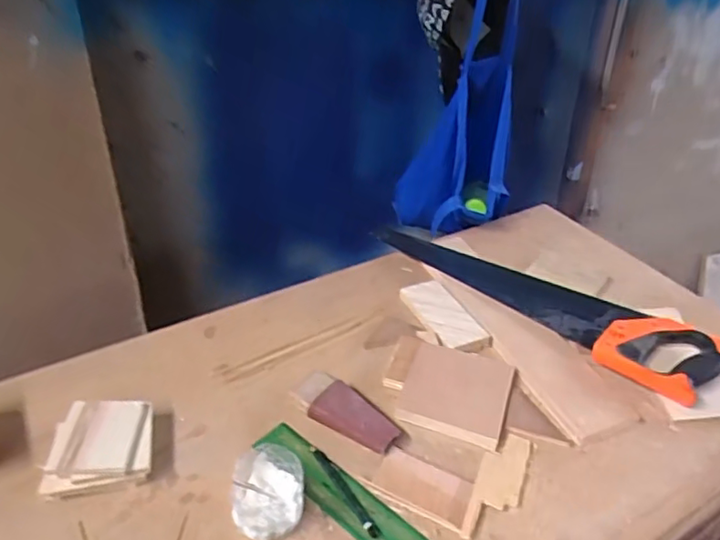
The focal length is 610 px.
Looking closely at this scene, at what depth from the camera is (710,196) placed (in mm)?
1554

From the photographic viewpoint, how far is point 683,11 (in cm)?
123.1

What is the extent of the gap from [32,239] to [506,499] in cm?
75.1

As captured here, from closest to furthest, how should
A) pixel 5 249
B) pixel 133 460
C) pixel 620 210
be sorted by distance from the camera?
pixel 133 460 → pixel 5 249 → pixel 620 210

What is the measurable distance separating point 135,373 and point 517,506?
45.2 centimetres

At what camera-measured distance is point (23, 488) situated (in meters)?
0.598

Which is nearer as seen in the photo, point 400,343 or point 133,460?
point 133,460

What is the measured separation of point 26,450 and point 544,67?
1.012 m

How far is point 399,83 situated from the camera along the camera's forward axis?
3.448 feet

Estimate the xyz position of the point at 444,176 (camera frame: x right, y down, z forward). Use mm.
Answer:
(143, -157, 1026)

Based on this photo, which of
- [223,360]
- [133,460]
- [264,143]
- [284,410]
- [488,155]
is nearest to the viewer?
[133,460]

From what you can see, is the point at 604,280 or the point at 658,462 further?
the point at 604,280

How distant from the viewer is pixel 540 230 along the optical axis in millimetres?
1005

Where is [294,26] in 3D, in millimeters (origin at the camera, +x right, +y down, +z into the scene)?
(-110, -409, 1025)

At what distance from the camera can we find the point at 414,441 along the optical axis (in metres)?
0.667

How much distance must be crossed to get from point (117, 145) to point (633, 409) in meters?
0.832

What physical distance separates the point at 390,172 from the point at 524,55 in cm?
31.7

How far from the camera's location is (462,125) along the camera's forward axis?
0.957 m

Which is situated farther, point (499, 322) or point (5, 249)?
point (5, 249)

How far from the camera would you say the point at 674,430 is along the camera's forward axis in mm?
686

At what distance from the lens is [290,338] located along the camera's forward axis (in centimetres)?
80.0

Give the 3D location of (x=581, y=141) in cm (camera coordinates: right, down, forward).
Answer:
(45.5, -26.3, 125.2)

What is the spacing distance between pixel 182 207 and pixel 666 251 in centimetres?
122.1
